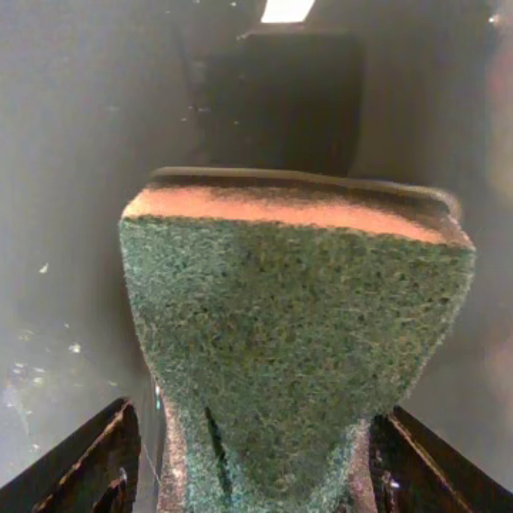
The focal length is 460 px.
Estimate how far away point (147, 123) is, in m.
0.09
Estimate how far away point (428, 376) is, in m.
0.10
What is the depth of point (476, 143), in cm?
8.2
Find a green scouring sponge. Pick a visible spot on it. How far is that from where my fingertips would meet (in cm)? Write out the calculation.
Where the fingertips would meet: pixel (251, 424), depth ≈ 9.5 cm
Green scouring sponge: pixel (299, 271), depth ≈ 7.3 cm
Forward = object depth - fingertip depth = 7.3 - 9.5 = -2.2 cm
Right of the fingertips ≈ 0.8 cm
Down from the fingertips ≈ -3.2 cm
Total distance = √(forward² + right² + down²) = √((-2.2)² + 0.8² + (-3.2)²) = 4.0 cm
